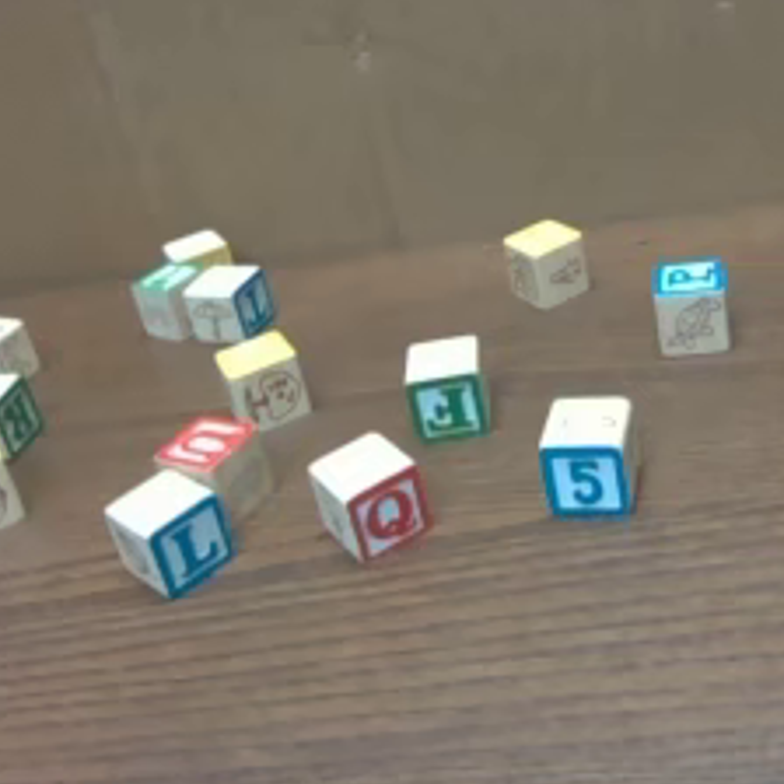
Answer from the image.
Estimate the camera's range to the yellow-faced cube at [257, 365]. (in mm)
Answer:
roughly 488 millimeters
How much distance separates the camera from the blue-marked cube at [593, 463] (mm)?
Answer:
roughly 395 millimeters
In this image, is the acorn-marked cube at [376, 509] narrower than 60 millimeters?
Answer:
yes
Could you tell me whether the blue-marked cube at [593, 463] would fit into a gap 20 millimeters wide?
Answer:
no
